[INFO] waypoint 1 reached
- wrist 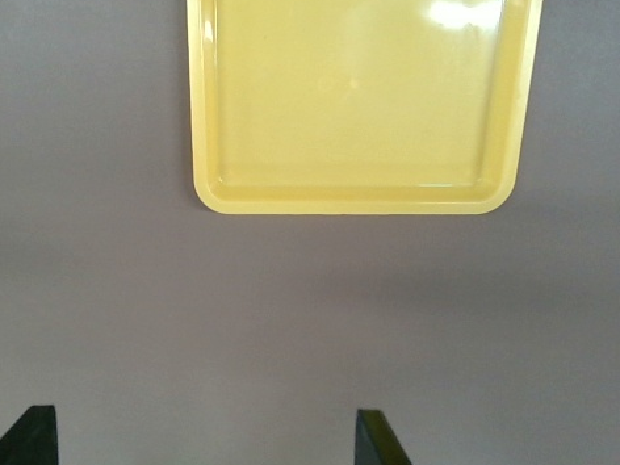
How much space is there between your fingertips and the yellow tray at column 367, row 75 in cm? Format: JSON {"value_cm": 44.2}
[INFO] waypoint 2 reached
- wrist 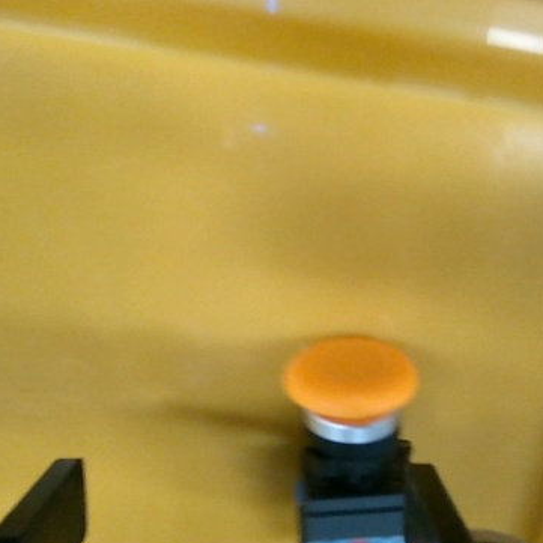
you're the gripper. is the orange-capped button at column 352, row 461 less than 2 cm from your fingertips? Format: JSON {"value": false}
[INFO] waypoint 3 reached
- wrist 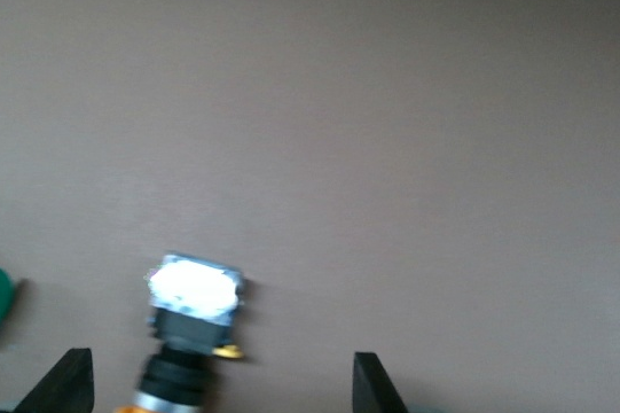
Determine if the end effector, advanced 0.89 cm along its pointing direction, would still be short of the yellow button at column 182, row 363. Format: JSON {"value": true}
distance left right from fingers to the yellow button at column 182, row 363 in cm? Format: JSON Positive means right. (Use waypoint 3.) {"right_cm": -2.0}
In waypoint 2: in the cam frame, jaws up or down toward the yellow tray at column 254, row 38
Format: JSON {"value": "up"}
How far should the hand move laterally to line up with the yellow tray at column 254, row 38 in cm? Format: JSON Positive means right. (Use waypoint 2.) {"right_cm": 0.2}
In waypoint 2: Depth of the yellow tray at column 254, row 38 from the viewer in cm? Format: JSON {"value_cm": 15.6}
